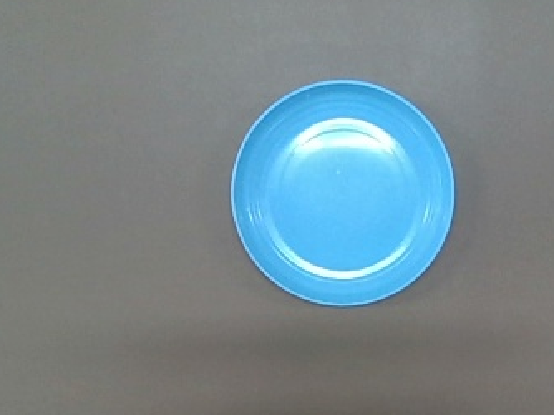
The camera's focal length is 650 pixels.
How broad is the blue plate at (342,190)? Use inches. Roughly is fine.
Approximately 8in.

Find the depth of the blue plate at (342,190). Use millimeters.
Approximately 585mm.

